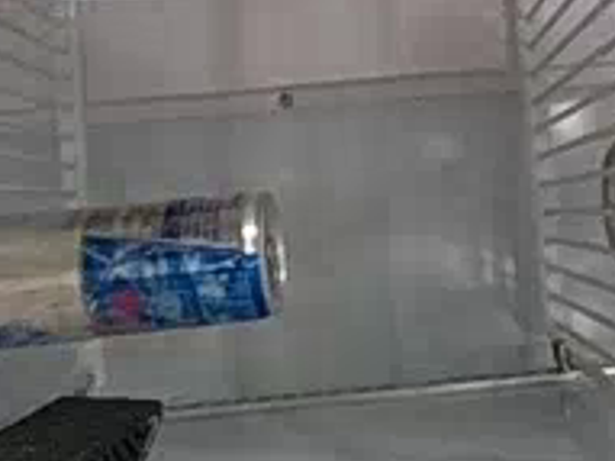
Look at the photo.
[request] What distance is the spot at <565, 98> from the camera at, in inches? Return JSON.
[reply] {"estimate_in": 16}
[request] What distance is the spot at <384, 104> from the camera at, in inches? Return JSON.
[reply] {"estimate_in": 17}
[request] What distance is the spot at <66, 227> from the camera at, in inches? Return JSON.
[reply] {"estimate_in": 11}
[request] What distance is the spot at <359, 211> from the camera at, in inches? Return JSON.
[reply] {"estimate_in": 17}
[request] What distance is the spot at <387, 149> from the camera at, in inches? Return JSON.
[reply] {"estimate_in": 17}
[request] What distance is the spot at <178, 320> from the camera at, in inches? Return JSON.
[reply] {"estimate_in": 11}
